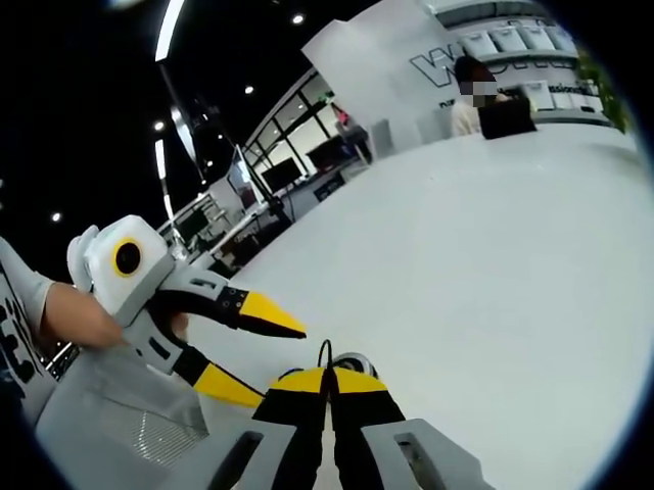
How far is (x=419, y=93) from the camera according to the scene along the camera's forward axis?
5.050 ft

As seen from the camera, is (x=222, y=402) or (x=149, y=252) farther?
(x=222, y=402)

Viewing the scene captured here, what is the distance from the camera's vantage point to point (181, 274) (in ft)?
0.485

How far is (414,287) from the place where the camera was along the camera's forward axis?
0.664 feet

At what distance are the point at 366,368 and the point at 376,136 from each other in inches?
71.34

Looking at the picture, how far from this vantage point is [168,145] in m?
2.104

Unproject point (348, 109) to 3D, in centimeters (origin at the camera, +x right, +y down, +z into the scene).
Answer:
(22.3, -169.4, 201.3)

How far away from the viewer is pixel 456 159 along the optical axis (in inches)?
18.66

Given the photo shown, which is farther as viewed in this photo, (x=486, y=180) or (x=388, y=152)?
(x=388, y=152)

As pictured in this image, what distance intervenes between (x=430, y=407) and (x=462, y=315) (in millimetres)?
77

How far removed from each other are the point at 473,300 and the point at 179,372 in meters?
0.225

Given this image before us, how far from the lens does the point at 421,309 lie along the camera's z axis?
175mm

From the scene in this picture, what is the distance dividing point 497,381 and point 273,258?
50.7cm

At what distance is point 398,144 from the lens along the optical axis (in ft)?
6.402

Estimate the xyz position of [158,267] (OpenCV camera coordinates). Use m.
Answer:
(-0.130, 0.006, 0.127)

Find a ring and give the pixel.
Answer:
(324, 352)

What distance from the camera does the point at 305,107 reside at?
9.221 ft
